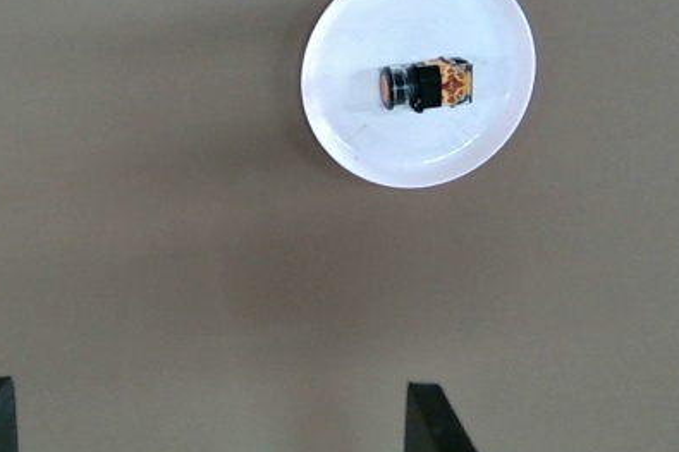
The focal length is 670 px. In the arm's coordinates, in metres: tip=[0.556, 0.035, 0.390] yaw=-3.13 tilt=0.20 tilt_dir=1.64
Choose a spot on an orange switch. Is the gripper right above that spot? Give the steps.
Orange switch: at (425, 85)
Spot straight below the gripper: (235, 80)
Error right in the picture ≈ 0.146 m
Error up in the picture ≈ 0.000 m
Picture right, in the arm's axes = (cos(yaw), sin(yaw)) = (cos(-3.13), sin(-3.13)) = (-1.000, -0.012)
Picture up, in the arm's axes = (-sin(yaw), cos(yaw)) = (0.012, -1.000)
Move = error right * picture right + error up * picture up = 0.146 * (-1.000, -0.012) + 0.000 * (0.012, -1.000) = (-0.146, -0.002) m
New position = tip + move = (0.556, 0.035) + (-0.146, -0.002) = (0.410, 0.033) m
Distance to move = sqrt((-0.146)^2 + (-0.002)^2) = 0.146 m
Lined up (within 0.02 m)? 0.146 >= 0.02, so no
